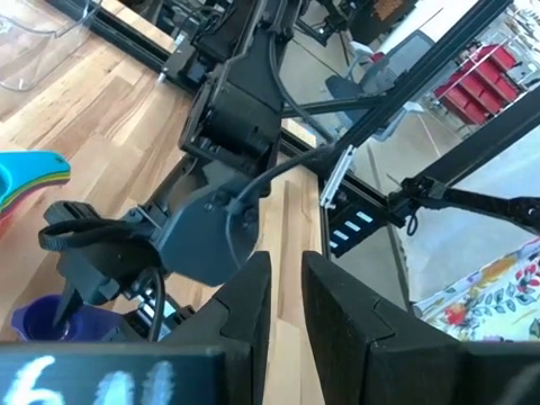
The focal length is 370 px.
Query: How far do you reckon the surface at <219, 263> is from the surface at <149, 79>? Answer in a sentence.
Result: Measured in 3D, the distance from the surface at <219, 263> to the surface at <149, 79> is 57.5 centimetres.
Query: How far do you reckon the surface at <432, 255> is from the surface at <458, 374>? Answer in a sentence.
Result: Measured in 3D, the distance from the surface at <432, 255> to the surface at <458, 374> is 283.9 centimetres.
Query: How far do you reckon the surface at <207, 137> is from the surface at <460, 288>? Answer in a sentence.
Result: Measured in 3D, the distance from the surface at <207, 137> to the surface at <460, 288> is 233.2 centimetres.
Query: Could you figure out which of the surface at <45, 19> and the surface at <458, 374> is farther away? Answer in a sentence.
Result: From the camera's viewpoint, the farther of the surface at <45, 19> and the surface at <458, 374> is the surface at <45, 19>.
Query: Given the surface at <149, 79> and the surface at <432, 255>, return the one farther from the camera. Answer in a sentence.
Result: Of the two, the surface at <149, 79> and the surface at <432, 255>, the farther is the surface at <432, 255>.
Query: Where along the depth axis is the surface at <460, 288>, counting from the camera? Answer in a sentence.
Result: From the viewpoint of this photo, the surface at <460, 288> is 220.9 centimetres away.
